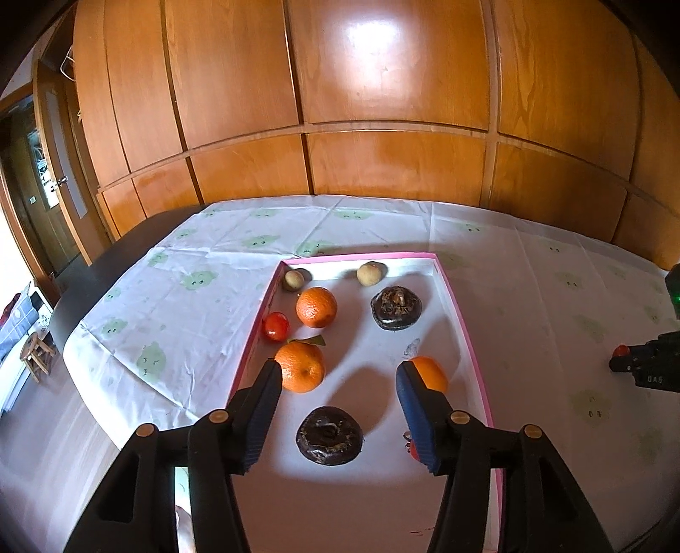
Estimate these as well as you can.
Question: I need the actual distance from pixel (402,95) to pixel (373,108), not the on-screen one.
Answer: Approximately 0.064 m.

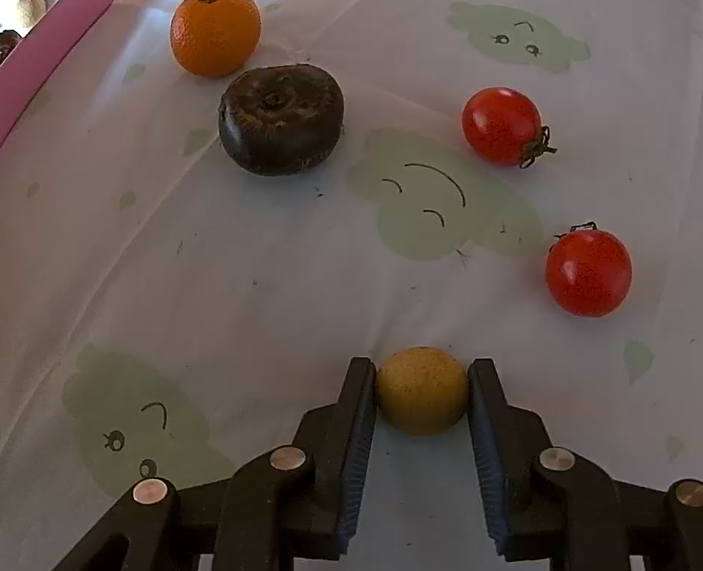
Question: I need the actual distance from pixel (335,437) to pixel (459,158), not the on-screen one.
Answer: Approximately 0.105 m.

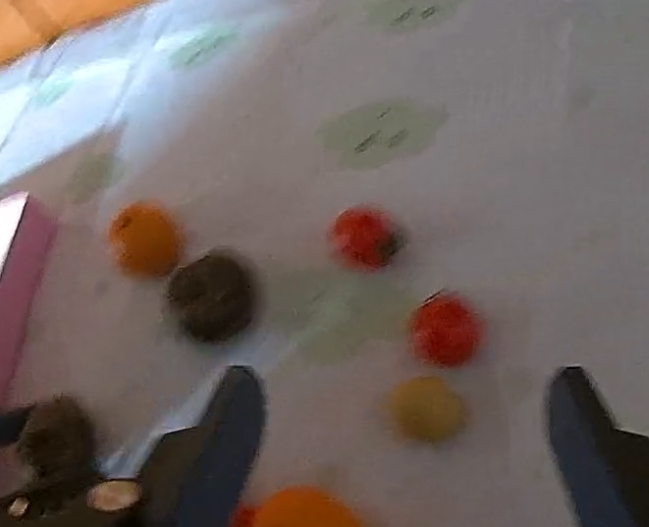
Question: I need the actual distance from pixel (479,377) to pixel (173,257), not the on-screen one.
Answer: Approximately 0.166 m.

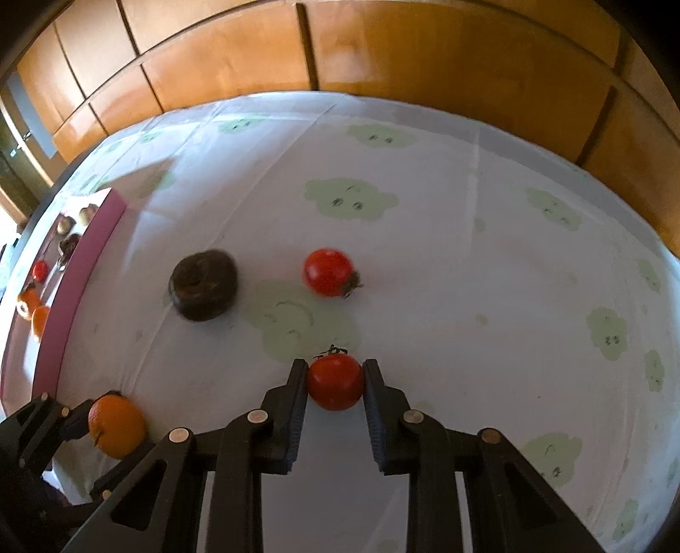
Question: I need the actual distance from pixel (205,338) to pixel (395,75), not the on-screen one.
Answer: Approximately 0.344 m.

